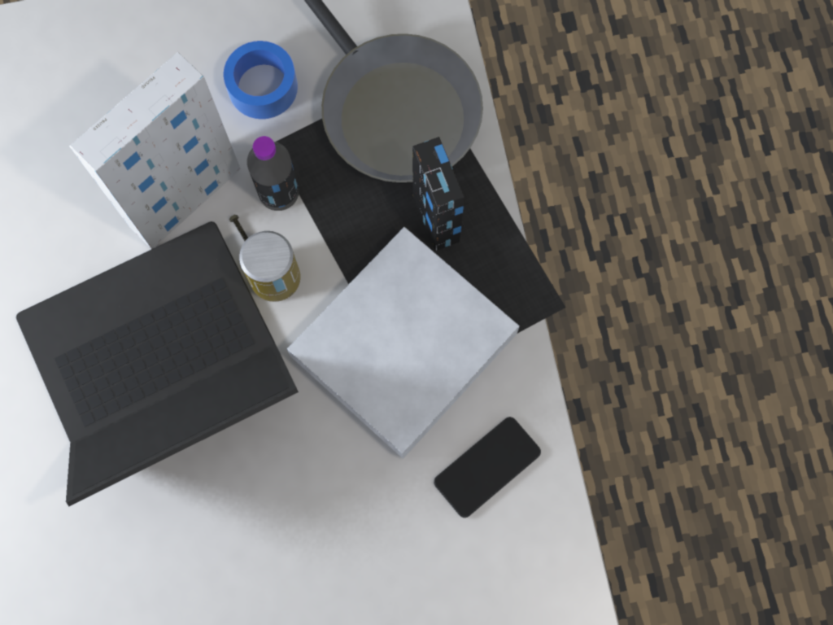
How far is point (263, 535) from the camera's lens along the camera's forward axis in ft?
5.167

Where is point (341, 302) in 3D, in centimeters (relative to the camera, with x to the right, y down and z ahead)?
(-10.6, -1.4, 160.6)

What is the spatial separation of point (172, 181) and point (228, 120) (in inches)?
8.24

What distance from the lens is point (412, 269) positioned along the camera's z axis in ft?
5.308

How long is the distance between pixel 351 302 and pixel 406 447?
0.220 m

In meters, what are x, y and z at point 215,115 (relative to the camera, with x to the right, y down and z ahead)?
(-0.268, -0.263, 1.523)

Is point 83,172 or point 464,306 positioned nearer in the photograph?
point 464,306

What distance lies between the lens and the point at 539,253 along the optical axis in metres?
2.558

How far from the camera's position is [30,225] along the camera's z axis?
5.552 ft

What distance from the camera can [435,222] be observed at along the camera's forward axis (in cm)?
156.5

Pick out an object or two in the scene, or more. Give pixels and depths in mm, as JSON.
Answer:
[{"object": "pan", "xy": [397, 100], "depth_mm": 1737}]

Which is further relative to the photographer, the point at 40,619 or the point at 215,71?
the point at 215,71

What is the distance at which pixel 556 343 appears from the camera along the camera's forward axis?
8.218 ft

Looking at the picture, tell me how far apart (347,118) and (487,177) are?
23.1cm

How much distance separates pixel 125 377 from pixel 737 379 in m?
1.409

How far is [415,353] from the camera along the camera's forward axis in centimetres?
158.7

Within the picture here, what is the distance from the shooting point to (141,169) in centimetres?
147.3
